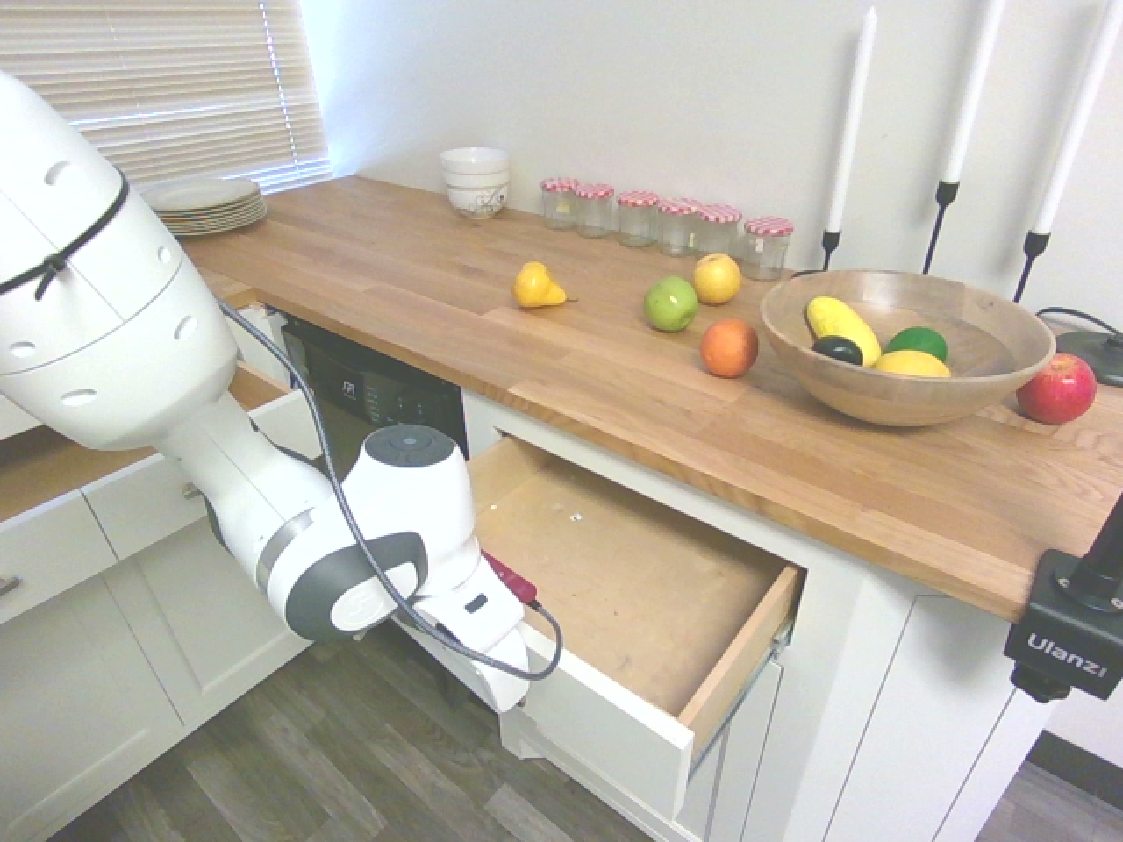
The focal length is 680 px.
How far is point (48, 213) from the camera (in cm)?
27.4
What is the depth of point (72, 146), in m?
0.287
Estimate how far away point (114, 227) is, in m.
0.297
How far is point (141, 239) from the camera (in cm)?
30.9
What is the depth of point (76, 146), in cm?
28.9
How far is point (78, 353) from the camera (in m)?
0.298
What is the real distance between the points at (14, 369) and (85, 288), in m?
0.050
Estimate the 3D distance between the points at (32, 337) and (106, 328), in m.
0.027
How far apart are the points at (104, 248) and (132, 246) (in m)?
0.013
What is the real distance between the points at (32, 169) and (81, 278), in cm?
4.4
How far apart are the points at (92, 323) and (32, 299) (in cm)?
2.2
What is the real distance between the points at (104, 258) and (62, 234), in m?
0.017
